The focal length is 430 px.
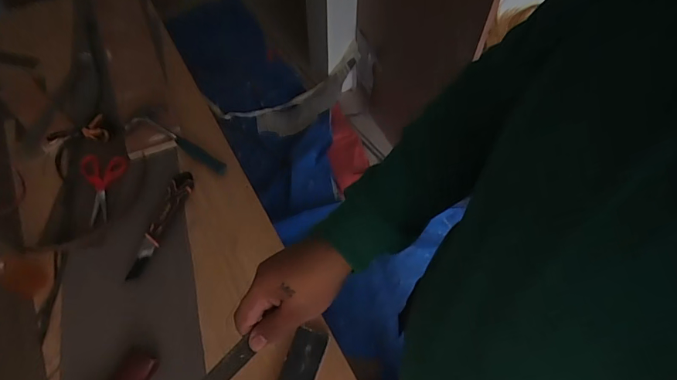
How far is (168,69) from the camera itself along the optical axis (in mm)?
1090

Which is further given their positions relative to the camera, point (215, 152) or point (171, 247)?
point (215, 152)

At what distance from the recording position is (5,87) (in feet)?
3.33

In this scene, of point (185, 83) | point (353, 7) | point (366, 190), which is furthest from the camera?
point (353, 7)

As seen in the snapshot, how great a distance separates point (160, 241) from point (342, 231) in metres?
0.53

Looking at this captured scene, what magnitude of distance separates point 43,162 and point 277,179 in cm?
74.3

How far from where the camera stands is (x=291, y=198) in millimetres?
1559

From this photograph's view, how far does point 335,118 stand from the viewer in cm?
176.8

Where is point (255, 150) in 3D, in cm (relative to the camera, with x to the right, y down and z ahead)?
(-30.2, -14.2, 156.9)

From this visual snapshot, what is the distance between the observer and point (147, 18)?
1.13 m

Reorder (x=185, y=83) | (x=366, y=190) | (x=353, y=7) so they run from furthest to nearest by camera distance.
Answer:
(x=353, y=7)
(x=185, y=83)
(x=366, y=190)

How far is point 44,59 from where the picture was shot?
1.12 m

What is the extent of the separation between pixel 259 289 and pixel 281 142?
1.26 meters

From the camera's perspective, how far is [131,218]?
0.84m

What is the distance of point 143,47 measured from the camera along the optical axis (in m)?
1.07

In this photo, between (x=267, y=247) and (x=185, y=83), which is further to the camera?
(x=185, y=83)

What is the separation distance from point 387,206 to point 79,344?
629 mm

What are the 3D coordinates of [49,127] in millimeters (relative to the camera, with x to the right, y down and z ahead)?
(-637, -139, 955)

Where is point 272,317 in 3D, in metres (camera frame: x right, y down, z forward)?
(-0.063, 0.122, 0.415)

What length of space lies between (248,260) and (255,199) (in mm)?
123

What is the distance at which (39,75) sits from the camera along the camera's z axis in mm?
1101

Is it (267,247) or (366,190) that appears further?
(267,247)

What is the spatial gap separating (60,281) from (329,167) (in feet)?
3.15
